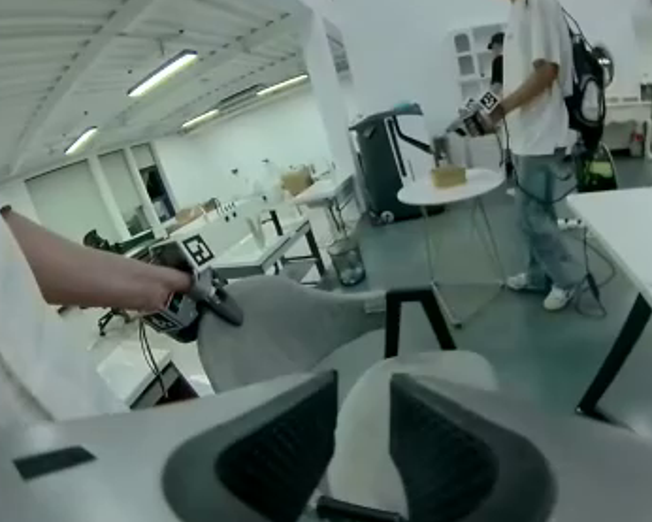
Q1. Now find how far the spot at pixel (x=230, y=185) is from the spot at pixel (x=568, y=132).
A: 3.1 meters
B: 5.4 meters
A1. B

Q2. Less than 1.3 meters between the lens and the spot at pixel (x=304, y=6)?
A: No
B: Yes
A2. A

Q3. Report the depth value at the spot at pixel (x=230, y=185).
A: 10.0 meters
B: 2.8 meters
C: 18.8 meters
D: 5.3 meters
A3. D

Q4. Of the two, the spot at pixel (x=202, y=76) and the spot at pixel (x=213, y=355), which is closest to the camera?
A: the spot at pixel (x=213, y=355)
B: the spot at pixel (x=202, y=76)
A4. A

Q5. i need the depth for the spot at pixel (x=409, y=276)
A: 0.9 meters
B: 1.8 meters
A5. B

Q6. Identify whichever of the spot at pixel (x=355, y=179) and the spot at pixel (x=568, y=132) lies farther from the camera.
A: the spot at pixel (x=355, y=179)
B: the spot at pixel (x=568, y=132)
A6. A

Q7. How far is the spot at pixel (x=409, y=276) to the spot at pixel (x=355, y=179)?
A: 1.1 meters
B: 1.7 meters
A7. B

